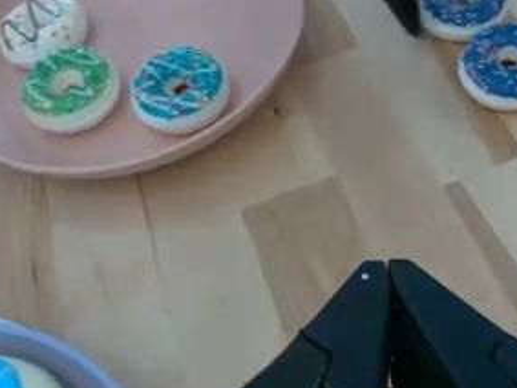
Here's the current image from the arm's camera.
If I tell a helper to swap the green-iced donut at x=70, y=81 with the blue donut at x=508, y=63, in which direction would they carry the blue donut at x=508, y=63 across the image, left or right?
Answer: Left
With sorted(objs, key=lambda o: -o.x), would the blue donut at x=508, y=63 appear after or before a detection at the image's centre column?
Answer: Before
